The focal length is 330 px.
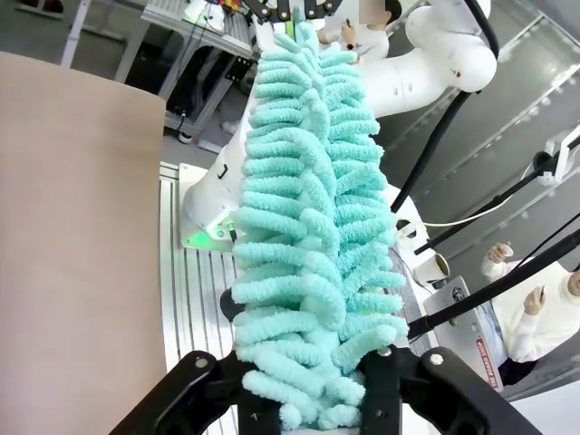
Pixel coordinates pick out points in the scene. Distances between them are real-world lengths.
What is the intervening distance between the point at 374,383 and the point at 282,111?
10.3 centimetres

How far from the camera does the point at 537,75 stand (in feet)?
5.657

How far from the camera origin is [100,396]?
1.075 feet

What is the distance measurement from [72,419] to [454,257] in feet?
8.330

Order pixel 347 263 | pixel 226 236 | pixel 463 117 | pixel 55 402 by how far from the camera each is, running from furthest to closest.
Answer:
1. pixel 463 117
2. pixel 226 236
3. pixel 55 402
4. pixel 347 263

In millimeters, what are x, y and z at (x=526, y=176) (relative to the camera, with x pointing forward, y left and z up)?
(1000, -856, 218)

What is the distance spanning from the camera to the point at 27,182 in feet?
1.309

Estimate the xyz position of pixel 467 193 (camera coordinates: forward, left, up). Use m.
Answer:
(2.250, -1.299, 0.313)

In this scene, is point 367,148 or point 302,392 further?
point 367,148

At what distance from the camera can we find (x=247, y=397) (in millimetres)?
89

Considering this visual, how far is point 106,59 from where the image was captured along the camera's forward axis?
183.0cm

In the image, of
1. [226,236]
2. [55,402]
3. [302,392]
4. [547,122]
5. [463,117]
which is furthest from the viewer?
[463,117]

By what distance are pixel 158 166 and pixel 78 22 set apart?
1494mm

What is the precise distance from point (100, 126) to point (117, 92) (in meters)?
0.153

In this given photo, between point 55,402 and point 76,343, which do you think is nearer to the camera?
point 55,402

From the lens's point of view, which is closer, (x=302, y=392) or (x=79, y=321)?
(x=302, y=392)

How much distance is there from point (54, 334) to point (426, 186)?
8.633 feet

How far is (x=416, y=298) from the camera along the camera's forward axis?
96.4 centimetres

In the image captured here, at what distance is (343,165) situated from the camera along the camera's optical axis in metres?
0.117

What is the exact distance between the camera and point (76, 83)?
579mm

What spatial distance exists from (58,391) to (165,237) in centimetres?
39.8

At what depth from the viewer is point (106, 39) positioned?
1926mm

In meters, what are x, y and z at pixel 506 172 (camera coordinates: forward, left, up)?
(2.009, -1.518, 0.449)
